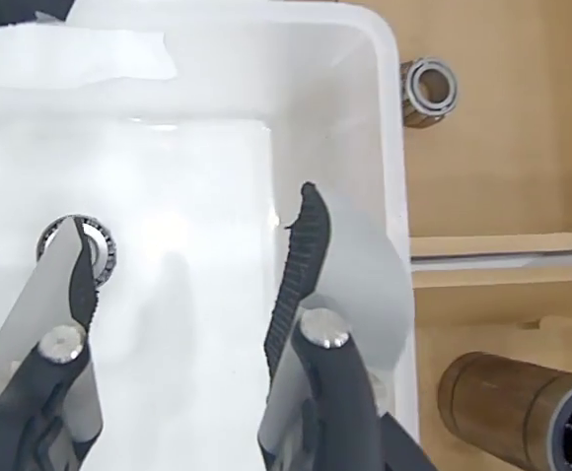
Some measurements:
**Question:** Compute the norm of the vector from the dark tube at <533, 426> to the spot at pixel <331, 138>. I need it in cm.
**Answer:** 15.0

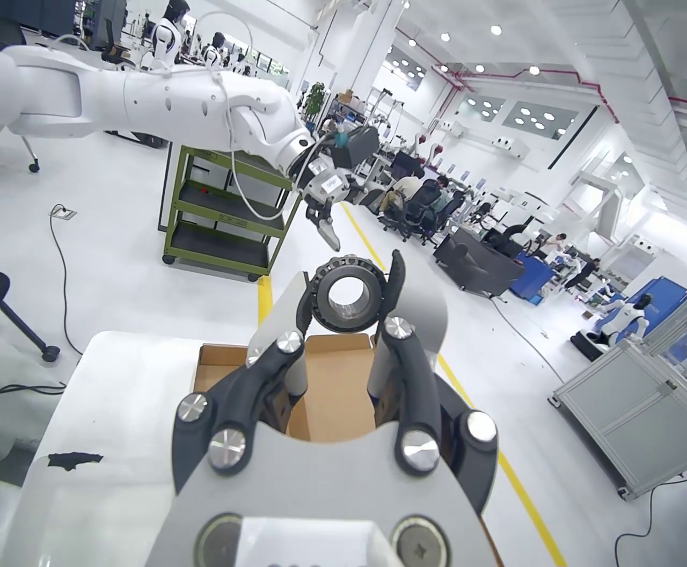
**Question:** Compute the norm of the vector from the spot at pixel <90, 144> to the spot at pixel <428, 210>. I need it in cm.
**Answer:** 366.3

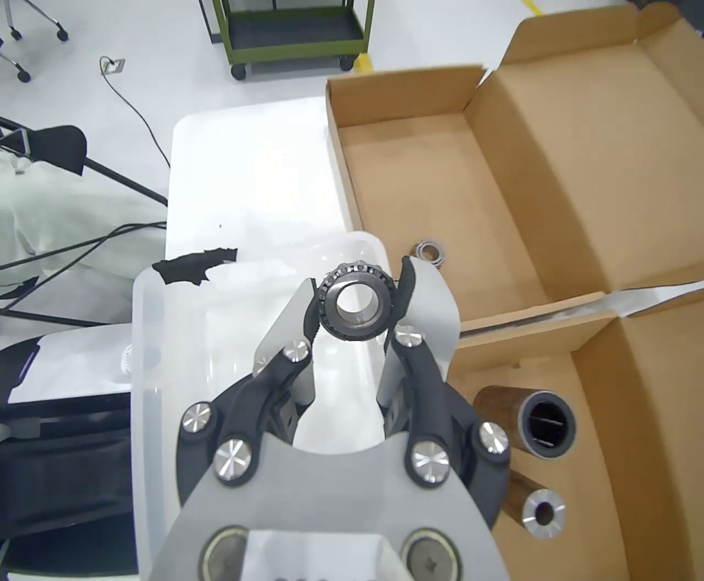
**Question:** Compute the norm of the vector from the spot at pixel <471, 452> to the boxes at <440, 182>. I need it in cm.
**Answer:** 33.1

